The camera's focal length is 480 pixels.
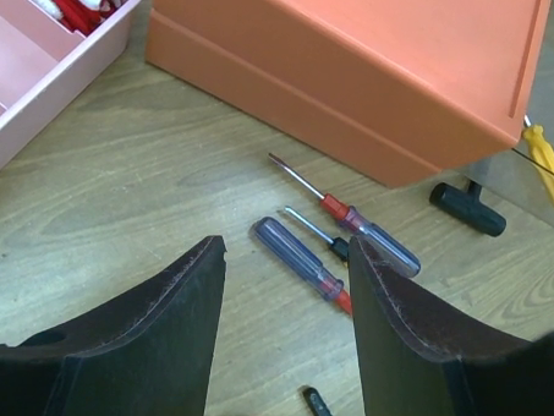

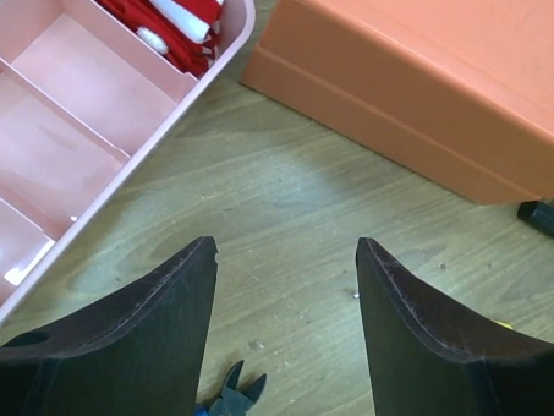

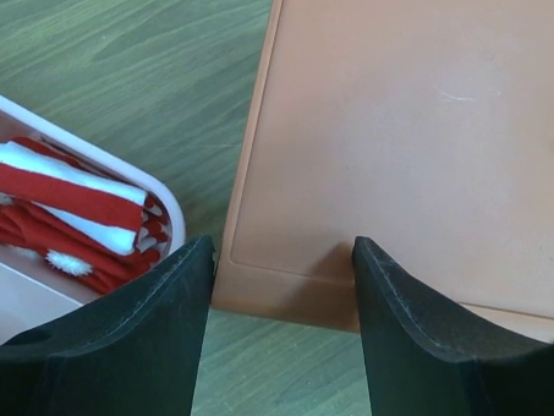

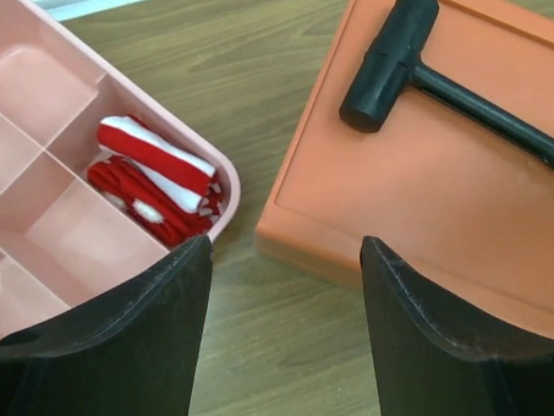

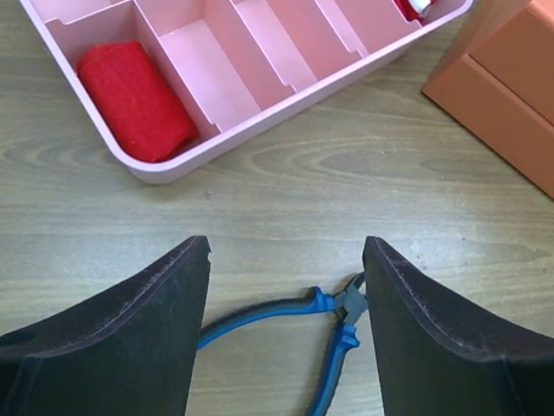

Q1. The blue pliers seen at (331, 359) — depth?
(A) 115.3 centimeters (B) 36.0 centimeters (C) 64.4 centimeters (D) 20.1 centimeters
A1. B

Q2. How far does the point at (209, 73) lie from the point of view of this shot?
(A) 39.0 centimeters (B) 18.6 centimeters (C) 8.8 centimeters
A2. A

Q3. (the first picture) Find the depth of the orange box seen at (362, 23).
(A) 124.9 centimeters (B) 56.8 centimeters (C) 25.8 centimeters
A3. C

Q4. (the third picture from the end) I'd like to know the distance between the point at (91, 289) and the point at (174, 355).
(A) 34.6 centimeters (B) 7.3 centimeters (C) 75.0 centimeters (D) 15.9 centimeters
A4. D

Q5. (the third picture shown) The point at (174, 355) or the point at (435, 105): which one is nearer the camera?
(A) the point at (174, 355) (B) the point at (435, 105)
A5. A

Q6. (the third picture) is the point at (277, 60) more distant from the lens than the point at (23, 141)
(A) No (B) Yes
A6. A

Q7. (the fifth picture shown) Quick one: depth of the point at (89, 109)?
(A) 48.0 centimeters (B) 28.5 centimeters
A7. B

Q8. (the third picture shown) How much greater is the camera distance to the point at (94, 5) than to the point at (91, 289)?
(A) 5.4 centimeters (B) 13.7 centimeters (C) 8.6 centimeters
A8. A

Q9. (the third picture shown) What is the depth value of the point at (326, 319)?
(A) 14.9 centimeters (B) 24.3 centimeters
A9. A

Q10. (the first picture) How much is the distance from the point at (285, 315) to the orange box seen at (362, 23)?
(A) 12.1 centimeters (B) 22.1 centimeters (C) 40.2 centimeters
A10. B

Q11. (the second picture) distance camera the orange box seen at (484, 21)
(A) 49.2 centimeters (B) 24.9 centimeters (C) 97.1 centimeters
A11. B

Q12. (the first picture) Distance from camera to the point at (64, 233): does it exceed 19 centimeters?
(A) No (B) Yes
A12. B

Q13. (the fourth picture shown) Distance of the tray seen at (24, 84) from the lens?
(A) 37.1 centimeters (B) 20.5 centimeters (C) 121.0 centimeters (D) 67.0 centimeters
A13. A

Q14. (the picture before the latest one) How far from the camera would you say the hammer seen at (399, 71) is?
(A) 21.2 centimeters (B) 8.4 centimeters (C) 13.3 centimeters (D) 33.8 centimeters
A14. A

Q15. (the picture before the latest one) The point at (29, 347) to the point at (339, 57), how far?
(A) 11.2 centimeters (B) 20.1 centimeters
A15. B

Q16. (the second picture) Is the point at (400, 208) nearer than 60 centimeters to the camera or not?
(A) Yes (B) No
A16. A

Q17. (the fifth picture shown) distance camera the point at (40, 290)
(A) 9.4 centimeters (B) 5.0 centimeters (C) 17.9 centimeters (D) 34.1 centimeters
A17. D

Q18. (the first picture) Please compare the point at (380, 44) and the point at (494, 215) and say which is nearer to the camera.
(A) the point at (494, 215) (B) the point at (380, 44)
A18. B

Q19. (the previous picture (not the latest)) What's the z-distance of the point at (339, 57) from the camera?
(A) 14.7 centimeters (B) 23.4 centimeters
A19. B

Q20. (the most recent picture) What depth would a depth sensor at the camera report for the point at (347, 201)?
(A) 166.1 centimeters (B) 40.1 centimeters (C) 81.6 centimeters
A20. B

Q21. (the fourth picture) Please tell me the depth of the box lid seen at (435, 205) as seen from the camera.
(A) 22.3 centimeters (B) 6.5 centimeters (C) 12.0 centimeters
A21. A

